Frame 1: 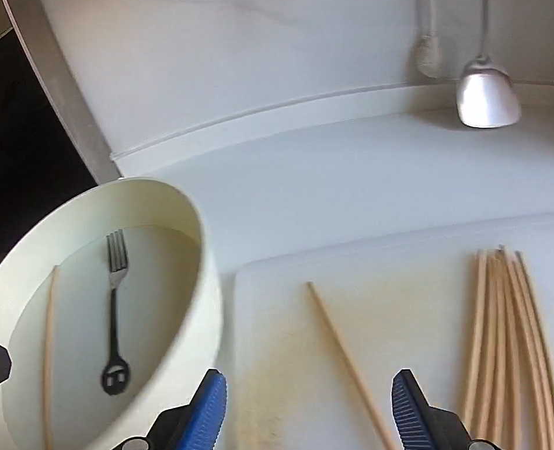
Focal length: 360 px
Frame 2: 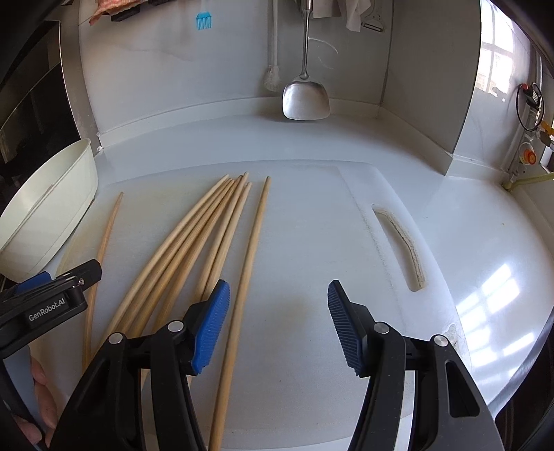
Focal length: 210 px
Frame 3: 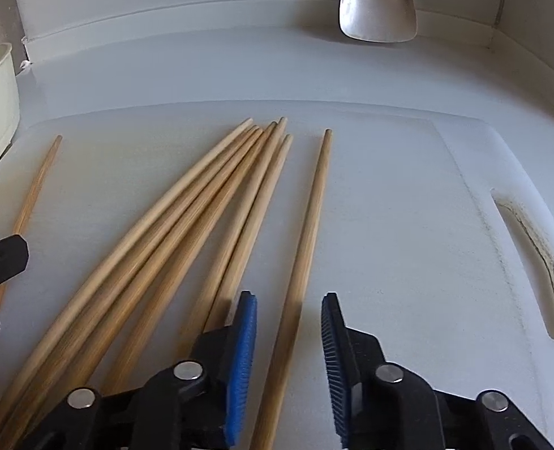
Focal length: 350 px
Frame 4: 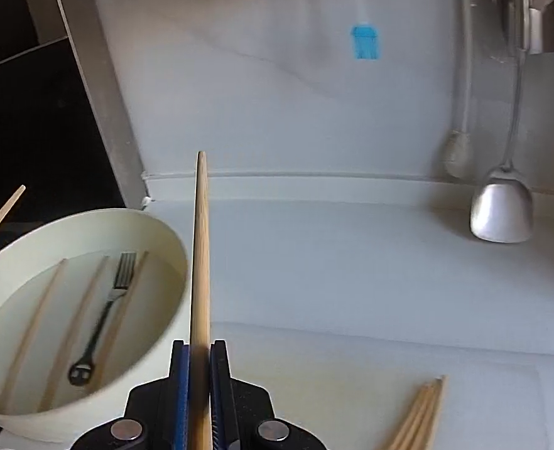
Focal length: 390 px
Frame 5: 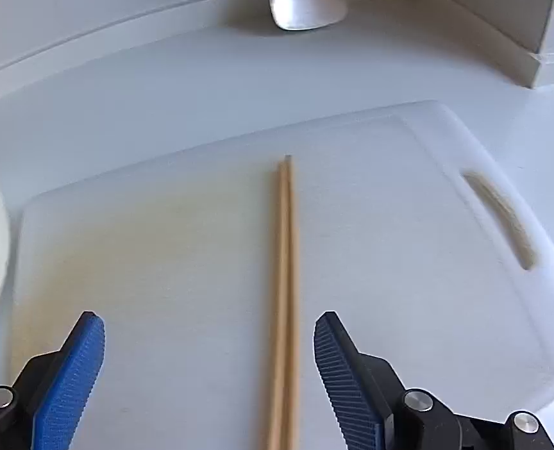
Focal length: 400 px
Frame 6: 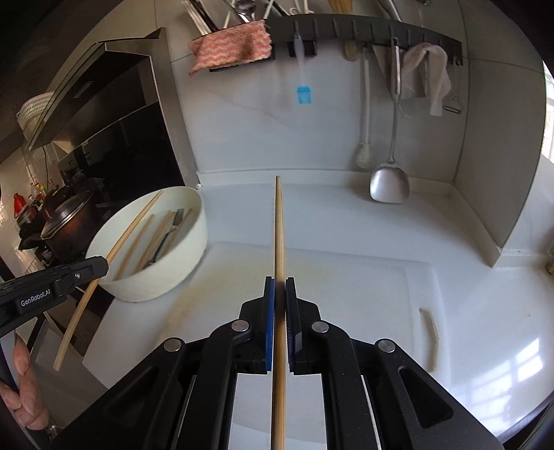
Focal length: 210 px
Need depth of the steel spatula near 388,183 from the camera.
40.5 cm
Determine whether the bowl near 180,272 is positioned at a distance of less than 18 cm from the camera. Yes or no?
no
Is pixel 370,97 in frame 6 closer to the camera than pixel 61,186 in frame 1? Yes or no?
yes
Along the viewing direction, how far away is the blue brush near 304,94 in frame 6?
34.8 cm
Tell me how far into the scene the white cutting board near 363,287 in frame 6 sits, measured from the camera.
27.7 cm
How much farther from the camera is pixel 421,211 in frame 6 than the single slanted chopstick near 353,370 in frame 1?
18.9 cm
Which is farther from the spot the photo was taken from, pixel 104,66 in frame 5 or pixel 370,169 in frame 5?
pixel 104,66 in frame 5
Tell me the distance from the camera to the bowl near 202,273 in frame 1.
22.0 cm
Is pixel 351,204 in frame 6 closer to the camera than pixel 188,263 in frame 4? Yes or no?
no
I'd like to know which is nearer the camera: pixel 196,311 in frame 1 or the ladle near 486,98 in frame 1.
pixel 196,311 in frame 1
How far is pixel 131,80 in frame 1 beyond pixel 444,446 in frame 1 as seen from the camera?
36.1 cm
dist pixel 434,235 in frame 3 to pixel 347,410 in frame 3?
11.1 cm
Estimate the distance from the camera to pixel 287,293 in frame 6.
10.2 cm
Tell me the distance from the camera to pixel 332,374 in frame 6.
5.3 cm
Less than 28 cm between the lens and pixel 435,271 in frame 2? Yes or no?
yes
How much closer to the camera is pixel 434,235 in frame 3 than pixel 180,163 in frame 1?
34.4 cm
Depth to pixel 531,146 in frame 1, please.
37.7 cm
